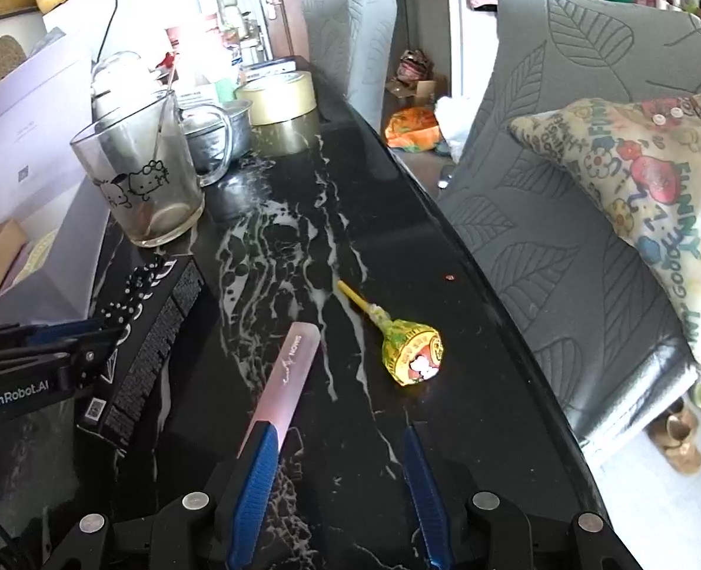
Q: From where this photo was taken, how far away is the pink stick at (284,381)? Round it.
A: roughly 6 in
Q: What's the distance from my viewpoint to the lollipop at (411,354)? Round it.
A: roughly 6 in
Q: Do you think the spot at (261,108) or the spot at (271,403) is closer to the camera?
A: the spot at (271,403)
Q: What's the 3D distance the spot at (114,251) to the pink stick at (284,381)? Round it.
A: roughly 9 in
